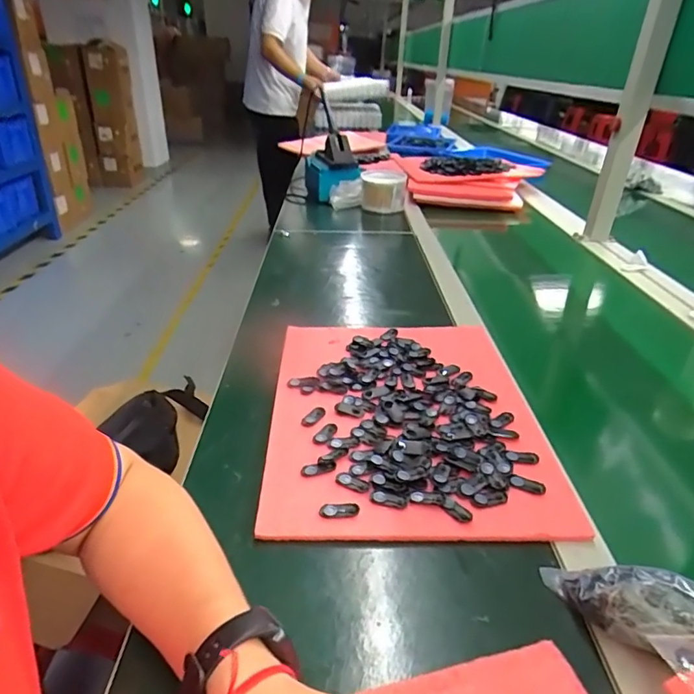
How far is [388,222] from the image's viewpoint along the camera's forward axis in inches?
47.11

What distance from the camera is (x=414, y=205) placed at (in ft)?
4.126

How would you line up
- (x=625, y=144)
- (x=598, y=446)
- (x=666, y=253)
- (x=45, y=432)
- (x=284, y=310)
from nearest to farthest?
(x=45, y=432) → (x=284, y=310) → (x=625, y=144) → (x=666, y=253) → (x=598, y=446)

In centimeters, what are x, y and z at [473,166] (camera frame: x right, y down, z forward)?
(34.9, -50.0, 140.6)

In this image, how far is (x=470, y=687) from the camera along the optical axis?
0.963ft

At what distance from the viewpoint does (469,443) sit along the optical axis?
0.474 metres

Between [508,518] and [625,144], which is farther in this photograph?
[625,144]

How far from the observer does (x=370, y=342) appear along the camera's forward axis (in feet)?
2.095

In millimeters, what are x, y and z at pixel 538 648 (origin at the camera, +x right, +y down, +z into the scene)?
(118, 186, 313)

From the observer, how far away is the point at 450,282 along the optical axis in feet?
2.853

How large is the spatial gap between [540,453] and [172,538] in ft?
1.056

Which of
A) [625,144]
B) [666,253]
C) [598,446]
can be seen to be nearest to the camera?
[625,144]

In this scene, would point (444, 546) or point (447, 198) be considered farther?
point (447, 198)

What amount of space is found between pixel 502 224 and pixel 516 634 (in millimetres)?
1121

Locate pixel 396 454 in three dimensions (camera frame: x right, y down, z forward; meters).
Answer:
(0.045, 0.097, 0.458)

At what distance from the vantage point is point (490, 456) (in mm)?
458

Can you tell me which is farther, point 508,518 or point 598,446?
point 598,446

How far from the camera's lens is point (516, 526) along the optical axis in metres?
0.398

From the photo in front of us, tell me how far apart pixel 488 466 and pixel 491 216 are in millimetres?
949

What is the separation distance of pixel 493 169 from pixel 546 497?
1.170 m

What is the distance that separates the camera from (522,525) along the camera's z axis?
0.397 meters

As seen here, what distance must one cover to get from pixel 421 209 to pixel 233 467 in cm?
94.1

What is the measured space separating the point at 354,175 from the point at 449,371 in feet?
2.631
